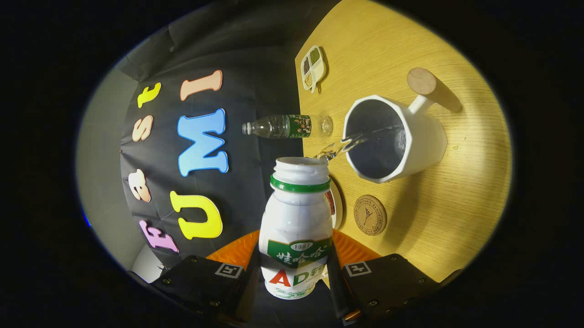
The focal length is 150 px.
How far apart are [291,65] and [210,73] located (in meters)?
0.444

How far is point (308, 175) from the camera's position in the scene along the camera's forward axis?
0.293ft

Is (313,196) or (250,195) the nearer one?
(313,196)

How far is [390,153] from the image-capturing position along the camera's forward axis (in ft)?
0.492

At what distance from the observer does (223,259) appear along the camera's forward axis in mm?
77

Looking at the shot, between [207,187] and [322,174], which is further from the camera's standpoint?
[207,187]

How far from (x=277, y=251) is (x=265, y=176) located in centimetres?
57.1

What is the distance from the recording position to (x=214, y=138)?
593 mm

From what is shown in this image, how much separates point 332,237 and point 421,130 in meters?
0.127

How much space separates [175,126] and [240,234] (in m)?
0.717

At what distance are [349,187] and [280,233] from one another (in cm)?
25.8

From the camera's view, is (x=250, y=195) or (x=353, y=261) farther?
(x=250, y=195)

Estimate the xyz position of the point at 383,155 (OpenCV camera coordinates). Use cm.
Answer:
(9.6, -1.9, 14.6)

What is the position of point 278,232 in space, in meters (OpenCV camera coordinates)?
(-0.012, 0.047, 0.091)

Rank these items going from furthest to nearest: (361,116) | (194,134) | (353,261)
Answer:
(194,134), (361,116), (353,261)

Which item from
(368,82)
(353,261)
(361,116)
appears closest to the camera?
(353,261)

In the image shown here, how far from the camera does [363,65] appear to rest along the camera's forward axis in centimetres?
19.1

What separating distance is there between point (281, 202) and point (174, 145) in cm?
77.9

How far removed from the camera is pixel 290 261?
0.089m

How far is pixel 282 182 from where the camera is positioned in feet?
0.301

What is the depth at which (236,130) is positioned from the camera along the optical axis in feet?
1.992

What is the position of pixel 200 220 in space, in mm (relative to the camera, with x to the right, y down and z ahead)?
(-486, 297, 608)

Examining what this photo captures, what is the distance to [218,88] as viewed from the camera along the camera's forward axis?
0.563 meters
